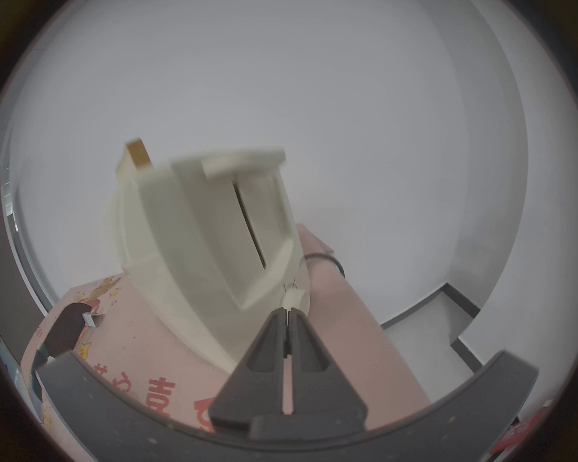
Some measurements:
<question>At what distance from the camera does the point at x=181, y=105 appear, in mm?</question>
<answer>Roughly 285 millimetres</answer>
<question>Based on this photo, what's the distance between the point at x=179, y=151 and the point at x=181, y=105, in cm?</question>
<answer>Roughly 13.2 centimetres</answer>
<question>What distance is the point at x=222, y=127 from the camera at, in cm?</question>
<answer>Roughly 31.1 centimetres</answer>
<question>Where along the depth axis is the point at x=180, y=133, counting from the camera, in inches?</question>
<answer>Roughly 11.9 inches</answer>
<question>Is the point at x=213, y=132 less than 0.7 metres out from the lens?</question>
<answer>Yes</answer>
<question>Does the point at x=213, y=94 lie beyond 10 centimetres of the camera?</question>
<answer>Yes</answer>
